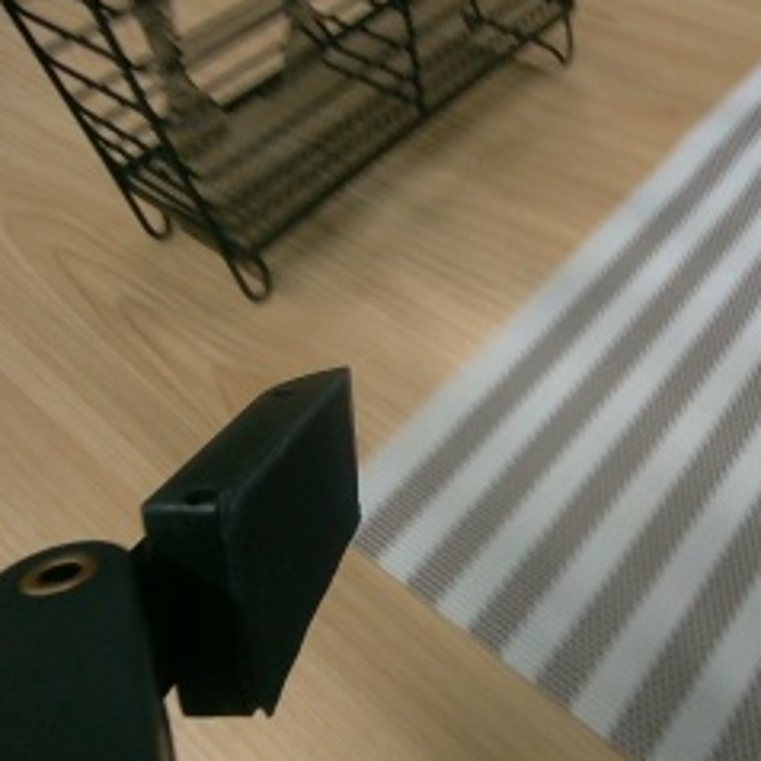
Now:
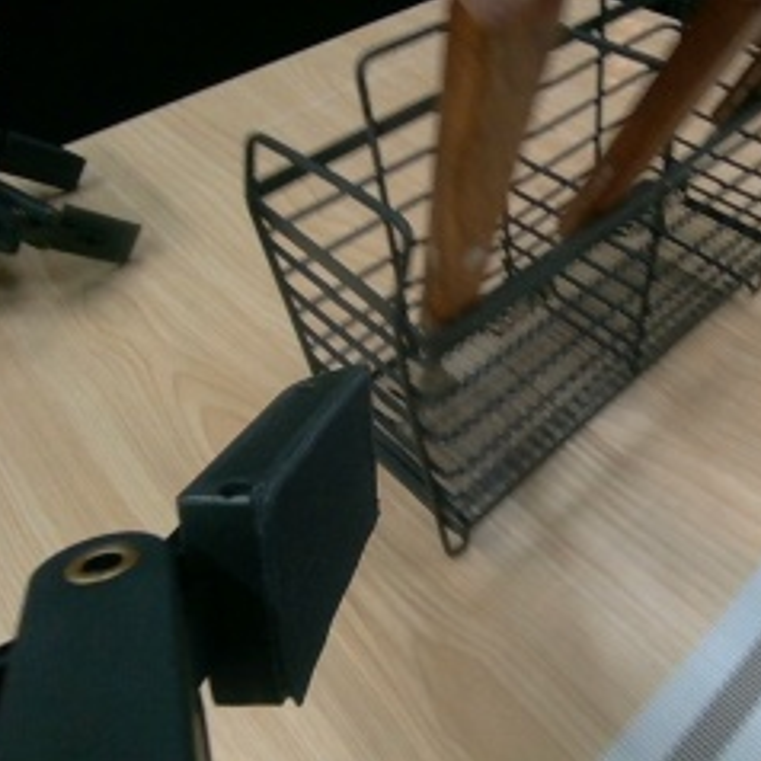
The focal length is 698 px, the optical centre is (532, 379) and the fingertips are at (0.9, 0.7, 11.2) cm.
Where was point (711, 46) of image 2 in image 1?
out of view
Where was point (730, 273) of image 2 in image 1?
[517, 36]
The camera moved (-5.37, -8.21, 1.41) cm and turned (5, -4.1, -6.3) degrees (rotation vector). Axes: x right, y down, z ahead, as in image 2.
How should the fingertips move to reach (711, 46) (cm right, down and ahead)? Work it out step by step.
In image 1: out of view, so can't triangulate
Depth by eye ≈ 12.9 cm
Right of the camera = (x - centre x) * depth / focal length = (711 - 532) * 12.9 / 698 = 3.3 cm
Down from the camera = (y - centre y) * depth / focal length = (46 - 379) * 12.9 / 698 = -6.2 cm
From the fingertips = (right, down, depth) - fingertips = (3.3, -6.2, 12.9) - (0.9, 0.7, 11.2) = (2.4, -6.9, 1.7) cm
Is that point where the fingertips would close? no
